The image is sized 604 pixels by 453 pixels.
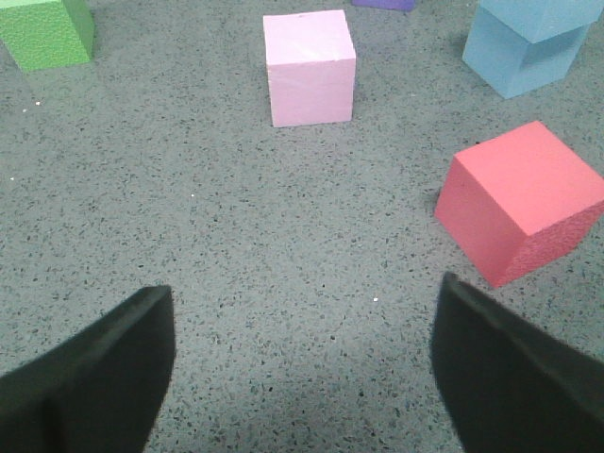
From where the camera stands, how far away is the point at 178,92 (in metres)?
0.39

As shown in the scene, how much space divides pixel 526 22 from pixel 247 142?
0.693ft

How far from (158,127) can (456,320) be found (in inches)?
12.49

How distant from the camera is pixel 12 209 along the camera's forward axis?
0.32 meters

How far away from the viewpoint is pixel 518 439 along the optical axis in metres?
0.08

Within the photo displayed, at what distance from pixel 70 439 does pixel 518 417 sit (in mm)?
71

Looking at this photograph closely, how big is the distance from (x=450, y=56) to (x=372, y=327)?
26.4cm

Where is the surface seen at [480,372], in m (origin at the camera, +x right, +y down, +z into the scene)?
(0.034, 0.032, 0.090)

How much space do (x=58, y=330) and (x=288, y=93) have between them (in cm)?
21.3

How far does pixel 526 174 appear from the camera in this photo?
0.836 feet

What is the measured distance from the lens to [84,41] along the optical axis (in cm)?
41.0

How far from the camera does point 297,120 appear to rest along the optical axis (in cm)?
35.9

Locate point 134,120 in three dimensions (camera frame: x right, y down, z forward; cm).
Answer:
(-13.5, -6.8, 37.3)

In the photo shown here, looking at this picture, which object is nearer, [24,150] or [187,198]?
[187,198]

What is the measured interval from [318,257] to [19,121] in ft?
0.89

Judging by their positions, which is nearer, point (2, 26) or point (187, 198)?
point (187, 198)

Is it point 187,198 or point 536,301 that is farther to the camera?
point 187,198

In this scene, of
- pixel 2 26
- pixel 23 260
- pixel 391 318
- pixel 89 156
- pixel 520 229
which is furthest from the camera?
pixel 2 26

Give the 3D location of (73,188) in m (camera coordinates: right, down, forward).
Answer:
(-0.163, -0.012, 0.332)

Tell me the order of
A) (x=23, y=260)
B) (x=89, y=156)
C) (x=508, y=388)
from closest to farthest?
1. (x=508, y=388)
2. (x=23, y=260)
3. (x=89, y=156)

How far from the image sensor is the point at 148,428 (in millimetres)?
94

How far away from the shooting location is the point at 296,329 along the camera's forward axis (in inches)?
10.47

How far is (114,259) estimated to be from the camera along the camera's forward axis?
29.6 centimetres
